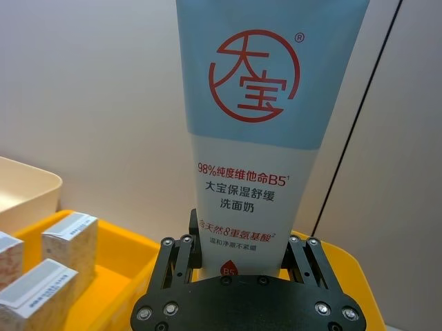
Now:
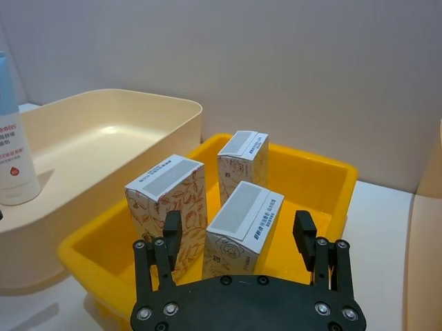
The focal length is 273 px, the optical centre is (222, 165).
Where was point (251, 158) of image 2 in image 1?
[69, 239]
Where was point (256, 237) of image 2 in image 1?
[31, 306]
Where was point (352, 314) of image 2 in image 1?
on the gripper
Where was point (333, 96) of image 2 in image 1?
[168, 190]
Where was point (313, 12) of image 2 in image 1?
[156, 129]
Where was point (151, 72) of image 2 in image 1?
[20, 142]
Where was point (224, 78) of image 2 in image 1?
[86, 161]
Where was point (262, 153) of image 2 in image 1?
[88, 233]
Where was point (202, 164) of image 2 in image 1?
[21, 241]
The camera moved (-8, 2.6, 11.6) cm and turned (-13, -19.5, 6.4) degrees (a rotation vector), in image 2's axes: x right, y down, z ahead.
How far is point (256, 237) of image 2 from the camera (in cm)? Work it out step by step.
Same point in image 1: (31, 306)
Lens distortion: small
With the camera's turn undone = (31, 306) rotated by (13, 19.5, -6.4) degrees = (165, 232)
Disparity in x = 165 - 256 = -91 px
Pixels from centre = 165 - 222 = -57 px
Depth = (focal length * move right - pixels from centre * move ahead) / disparity = (273 * (-8) - (-57) * 11.6) / (-91) = (-2184 - (-661.2)) / (-91) = -1522.8 / (-91) = 16.7 cm
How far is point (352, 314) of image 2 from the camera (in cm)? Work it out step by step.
Same point in image 1: it moves with the camera, so can't triangulate
Depth by eye ~ 10.6 cm
